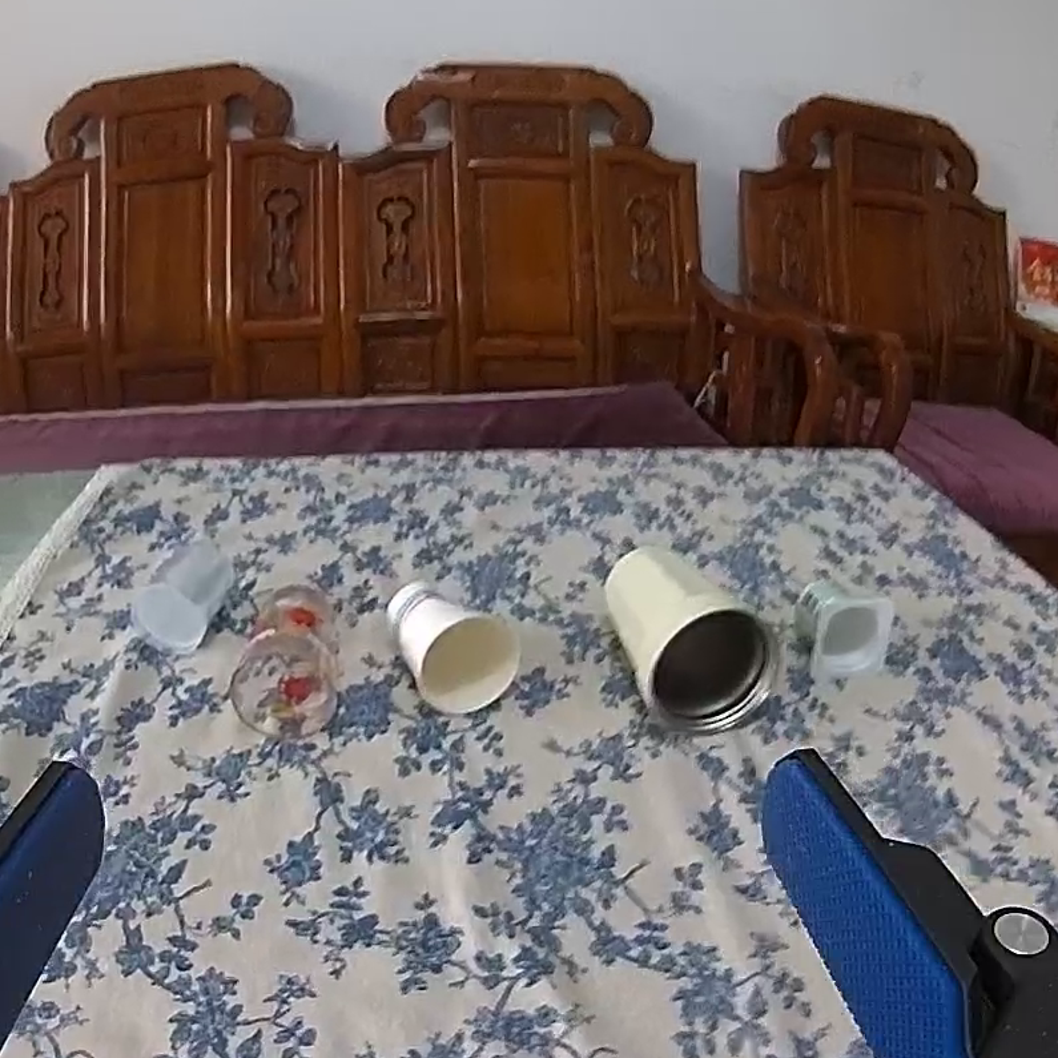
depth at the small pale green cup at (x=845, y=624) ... 535mm
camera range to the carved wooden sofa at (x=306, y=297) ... 1522mm
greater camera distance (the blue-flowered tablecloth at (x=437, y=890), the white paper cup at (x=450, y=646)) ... the white paper cup
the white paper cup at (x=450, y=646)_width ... 86mm
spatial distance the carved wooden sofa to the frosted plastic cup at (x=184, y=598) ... 1066mm
